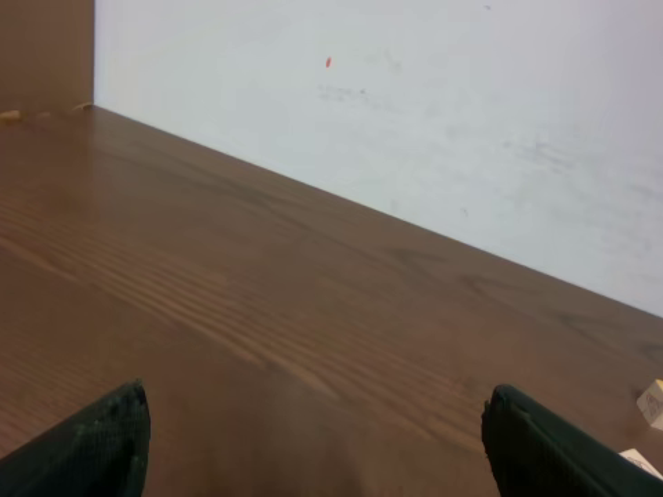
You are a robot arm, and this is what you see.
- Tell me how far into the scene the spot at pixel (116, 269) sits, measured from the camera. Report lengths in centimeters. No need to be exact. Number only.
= 38
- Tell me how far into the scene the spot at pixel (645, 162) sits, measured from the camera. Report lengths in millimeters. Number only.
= 518
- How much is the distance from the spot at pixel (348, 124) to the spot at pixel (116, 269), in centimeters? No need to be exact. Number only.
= 35
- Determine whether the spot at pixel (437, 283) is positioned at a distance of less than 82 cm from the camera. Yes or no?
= yes
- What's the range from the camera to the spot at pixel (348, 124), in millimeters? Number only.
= 593
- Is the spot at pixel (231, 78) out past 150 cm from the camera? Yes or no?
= no
